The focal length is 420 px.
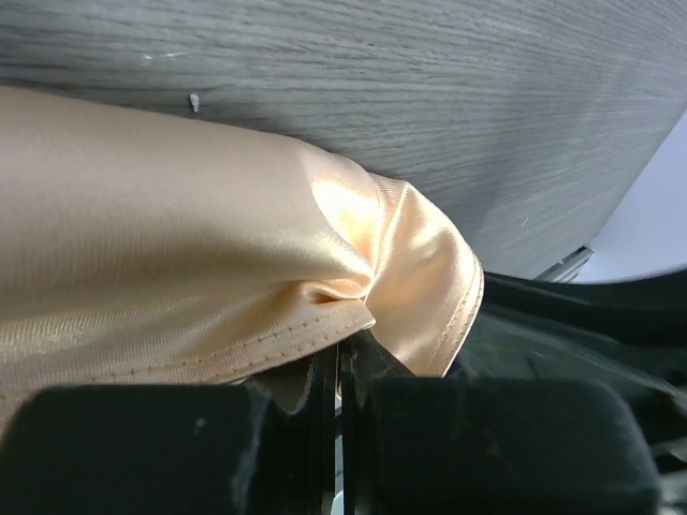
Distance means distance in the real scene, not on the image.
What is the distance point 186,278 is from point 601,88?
0.840ft

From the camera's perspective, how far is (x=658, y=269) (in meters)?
0.574

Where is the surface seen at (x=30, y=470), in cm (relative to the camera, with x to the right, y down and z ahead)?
(-2.2, 1.5, 3.0)

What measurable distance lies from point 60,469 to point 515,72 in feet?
0.577

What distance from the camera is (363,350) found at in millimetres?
98

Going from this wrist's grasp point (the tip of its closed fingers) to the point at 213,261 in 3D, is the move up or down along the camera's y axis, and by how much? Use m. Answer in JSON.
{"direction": "up", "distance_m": 0.018}

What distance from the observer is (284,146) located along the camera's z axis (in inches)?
3.78

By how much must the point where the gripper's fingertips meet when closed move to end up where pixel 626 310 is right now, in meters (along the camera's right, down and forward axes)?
(0.117, 0.002, 0.020)

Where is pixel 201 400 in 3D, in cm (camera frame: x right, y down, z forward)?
(-1.1, 1.1, 3.3)

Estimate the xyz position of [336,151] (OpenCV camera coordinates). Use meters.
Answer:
(-0.002, -0.030, 0.116)

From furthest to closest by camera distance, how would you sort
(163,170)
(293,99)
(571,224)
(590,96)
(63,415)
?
1. (571,224)
2. (590,96)
3. (293,99)
4. (163,170)
5. (63,415)

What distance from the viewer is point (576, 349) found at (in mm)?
149

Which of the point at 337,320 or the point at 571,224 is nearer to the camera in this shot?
the point at 337,320

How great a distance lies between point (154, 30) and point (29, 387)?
6.7cm

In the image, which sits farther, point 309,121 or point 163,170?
point 309,121

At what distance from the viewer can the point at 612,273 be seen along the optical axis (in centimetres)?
61.9

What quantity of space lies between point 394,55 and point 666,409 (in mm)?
154

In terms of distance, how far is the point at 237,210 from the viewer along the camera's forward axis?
0.273 ft

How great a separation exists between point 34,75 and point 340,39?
6.0cm

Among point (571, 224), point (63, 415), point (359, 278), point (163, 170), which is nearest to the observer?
point (63, 415)

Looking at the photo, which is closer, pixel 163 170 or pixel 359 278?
pixel 163 170

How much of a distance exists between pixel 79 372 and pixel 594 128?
0.307m

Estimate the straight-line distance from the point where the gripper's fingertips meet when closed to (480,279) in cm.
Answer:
5.3

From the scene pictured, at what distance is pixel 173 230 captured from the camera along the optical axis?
0.075 meters

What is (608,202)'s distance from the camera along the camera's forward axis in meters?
0.485

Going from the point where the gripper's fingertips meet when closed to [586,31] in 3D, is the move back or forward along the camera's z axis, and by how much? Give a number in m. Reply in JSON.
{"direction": "forward", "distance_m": 0.030}

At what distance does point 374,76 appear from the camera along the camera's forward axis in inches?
4.26
